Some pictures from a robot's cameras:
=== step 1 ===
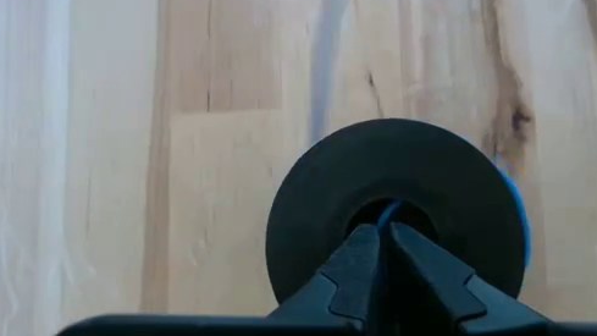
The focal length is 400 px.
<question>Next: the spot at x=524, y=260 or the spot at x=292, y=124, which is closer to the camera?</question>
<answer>The spot at x=524, y=260.</answer>
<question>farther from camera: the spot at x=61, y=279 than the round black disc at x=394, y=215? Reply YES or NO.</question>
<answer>YES.</answer>
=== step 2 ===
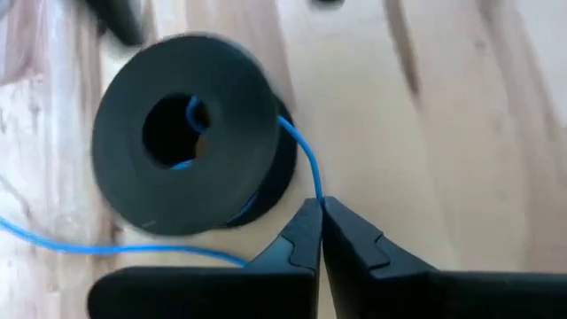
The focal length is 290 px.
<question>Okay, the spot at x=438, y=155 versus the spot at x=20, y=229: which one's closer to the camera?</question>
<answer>The spot at x=438, y=155.</answer>
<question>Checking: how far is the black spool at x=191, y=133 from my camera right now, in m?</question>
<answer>0.110 m.</answer>
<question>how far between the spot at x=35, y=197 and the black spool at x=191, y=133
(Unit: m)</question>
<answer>0.090 m.</answer>
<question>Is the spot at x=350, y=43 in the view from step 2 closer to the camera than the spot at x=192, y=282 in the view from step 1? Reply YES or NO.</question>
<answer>YES.</answer>
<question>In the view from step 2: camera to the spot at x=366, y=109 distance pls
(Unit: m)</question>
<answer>0.107 m.</answer>
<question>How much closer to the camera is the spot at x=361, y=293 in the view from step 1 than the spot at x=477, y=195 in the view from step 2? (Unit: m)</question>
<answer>0.031 m.</answer>
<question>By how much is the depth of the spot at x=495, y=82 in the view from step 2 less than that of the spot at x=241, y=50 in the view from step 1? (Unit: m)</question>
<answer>0.037 m.</answer>
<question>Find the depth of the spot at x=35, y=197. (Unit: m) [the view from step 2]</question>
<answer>0.134 m.</answer>
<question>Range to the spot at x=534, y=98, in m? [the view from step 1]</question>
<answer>0.115 m.</answer>
